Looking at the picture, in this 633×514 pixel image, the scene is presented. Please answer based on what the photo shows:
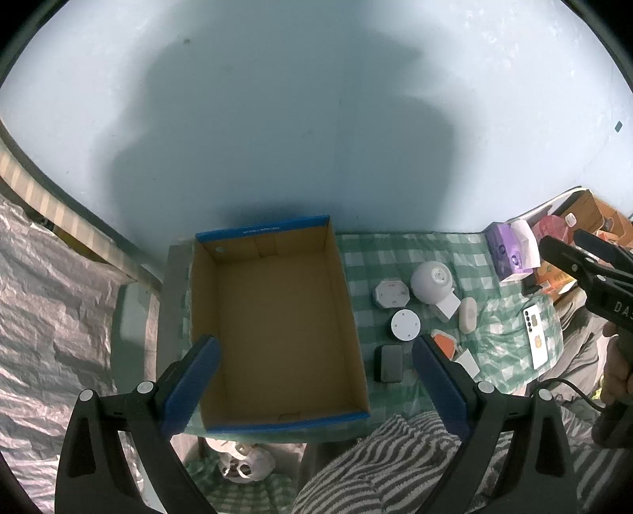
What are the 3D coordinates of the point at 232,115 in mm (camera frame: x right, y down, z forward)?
(-98, -182, 241)

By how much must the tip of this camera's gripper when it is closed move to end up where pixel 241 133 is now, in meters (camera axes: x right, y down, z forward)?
(-0.093, -0.205, 0.140)

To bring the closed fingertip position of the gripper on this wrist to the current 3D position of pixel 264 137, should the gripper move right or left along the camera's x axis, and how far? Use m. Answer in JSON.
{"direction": "left", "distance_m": 0.064}

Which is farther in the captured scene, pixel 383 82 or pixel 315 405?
pixel 315 405

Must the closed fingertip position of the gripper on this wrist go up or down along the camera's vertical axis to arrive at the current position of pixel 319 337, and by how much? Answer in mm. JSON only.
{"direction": "down", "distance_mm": 90}

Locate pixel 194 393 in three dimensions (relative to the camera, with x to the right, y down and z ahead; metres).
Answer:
(-0.048, 0.052, 0.079)

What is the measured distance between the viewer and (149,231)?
438 millimetres

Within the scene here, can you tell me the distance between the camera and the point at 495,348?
39.7 centimetres

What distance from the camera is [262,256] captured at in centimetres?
46.0

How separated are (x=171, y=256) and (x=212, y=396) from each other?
1.025 ft

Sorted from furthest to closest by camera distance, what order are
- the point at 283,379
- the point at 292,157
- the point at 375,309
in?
the point at 375,309
the point at 283,379
the point at 292,157

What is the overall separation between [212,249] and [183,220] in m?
0.096

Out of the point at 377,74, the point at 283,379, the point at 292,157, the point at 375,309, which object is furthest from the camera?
the point at 375,309

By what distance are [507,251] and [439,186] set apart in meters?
0.258

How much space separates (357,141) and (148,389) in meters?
0.338

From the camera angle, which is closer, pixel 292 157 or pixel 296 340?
pixel 292 157

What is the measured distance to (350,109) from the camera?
0.822ft

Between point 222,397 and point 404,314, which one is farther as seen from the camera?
point 404,314

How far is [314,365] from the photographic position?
15.25 inches

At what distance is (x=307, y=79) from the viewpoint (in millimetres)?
208

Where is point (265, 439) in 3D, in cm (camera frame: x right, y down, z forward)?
(-8.1, 29.4, 32.5)

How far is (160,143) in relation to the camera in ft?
0.833

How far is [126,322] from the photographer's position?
0.524 meters

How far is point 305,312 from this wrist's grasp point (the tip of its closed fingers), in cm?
30.0

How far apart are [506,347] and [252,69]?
67.1 centimetres

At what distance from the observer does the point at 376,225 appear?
488 mm

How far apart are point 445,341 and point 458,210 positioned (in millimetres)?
269
